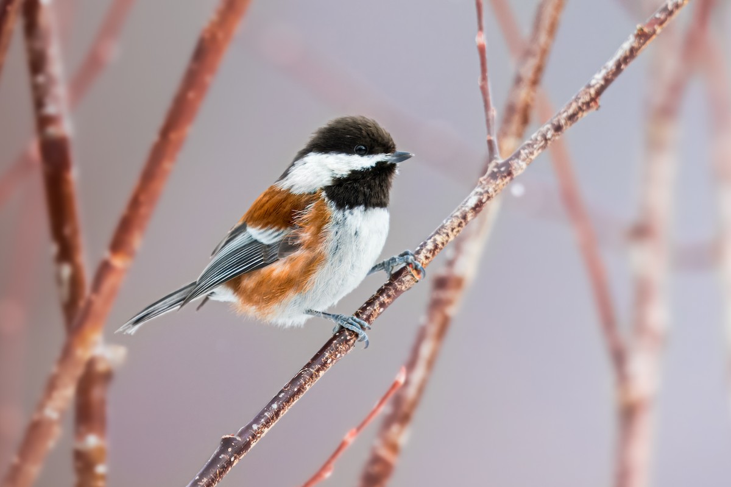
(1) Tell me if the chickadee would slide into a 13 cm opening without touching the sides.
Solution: yes
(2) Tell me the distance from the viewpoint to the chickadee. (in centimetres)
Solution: 31.1 cm
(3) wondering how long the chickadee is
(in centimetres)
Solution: 10.4 cm
